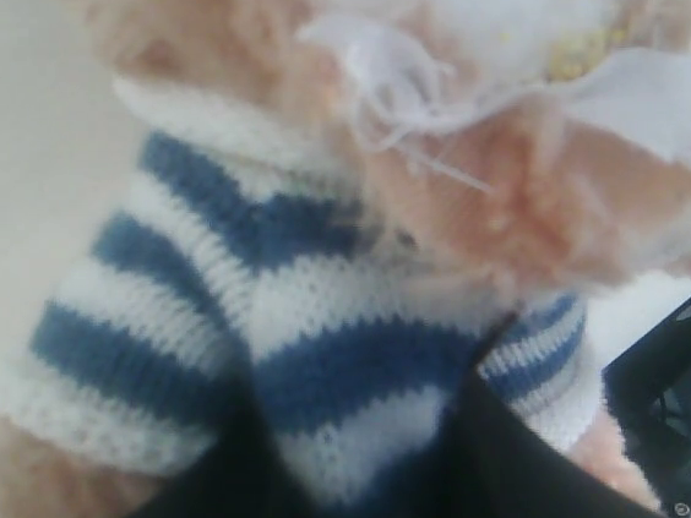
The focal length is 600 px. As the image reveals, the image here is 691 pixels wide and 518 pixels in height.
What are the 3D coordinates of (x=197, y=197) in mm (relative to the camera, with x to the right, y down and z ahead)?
(-23, -10, 95)

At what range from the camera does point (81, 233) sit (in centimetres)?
21.4

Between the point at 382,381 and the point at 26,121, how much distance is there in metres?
0.163

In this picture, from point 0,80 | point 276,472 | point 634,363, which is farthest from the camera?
point 634,363

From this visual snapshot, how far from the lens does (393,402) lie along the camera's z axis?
9.1 centimetres

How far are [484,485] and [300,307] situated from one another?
0.118 feet

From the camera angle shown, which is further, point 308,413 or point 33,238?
point 33,238

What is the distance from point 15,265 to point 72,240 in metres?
0.019

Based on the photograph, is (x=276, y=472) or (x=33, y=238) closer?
(x=276, y=472)

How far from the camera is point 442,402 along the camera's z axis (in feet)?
0.302

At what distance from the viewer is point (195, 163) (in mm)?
96

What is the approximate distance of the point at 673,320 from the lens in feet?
1.261

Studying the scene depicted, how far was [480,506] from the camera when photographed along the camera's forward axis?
2.56 inches

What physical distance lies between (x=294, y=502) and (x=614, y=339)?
34.0cm

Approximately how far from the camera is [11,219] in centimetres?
20.4

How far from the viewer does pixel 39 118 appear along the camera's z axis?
0.197 metres

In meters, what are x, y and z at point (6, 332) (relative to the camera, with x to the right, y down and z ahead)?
(-0.117, 0.025, 0.215)

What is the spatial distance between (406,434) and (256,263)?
0.109 ft

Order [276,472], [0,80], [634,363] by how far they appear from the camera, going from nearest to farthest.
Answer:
[276,472] < [0,80] < [634,363]

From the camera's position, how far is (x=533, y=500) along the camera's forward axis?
0.065 metres

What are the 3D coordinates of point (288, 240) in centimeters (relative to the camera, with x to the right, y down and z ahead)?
(-0.9, -0.3, 9.3)

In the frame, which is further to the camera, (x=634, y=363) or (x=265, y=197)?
(x=634, y=363)
